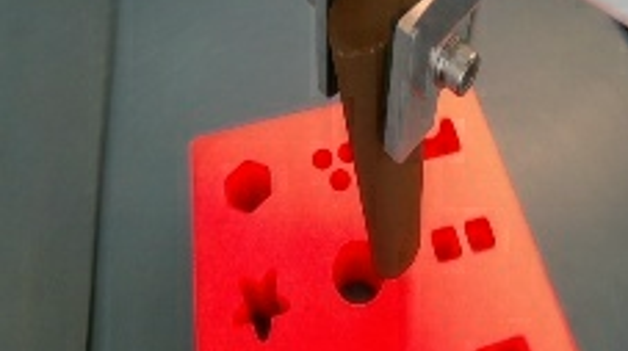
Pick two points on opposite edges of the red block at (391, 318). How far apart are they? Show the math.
True size ≈ 23.1 cm
Endpoints: (196, 333), (557, 306)
Size in the image = √((557 - 196)² + (333 - 306)²) = 362 px
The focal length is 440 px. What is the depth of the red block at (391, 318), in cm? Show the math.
Depth = focal length × true size / size in the image = 440 × 23.1 / 362 = 28.1 cm
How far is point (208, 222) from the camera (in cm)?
30.5
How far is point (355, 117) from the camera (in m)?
0.140
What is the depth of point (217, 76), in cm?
43.3
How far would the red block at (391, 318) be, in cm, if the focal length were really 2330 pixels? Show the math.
Depth = focal length × true size / size in the image = 2330 × 23.1 / 362 = 148.7 cm
